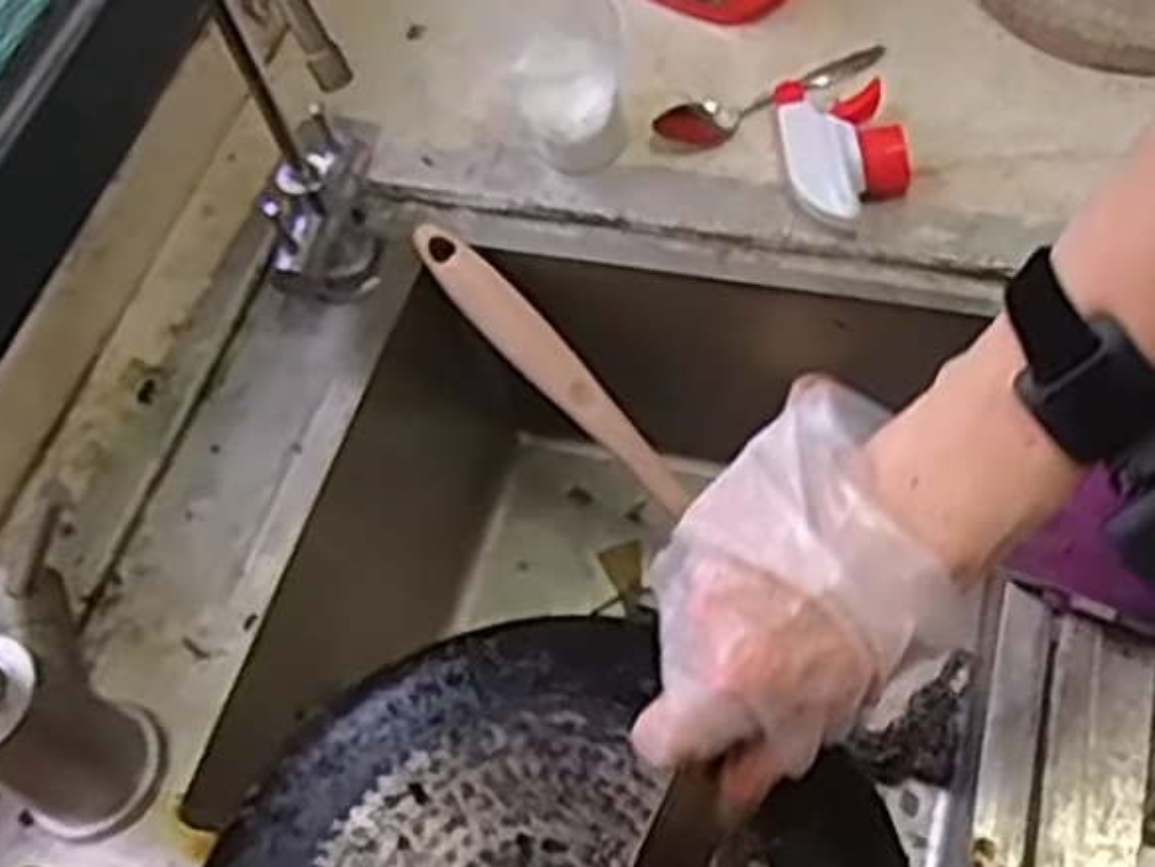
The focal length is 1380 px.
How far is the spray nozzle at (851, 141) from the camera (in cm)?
68.8
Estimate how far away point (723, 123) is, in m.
0.712
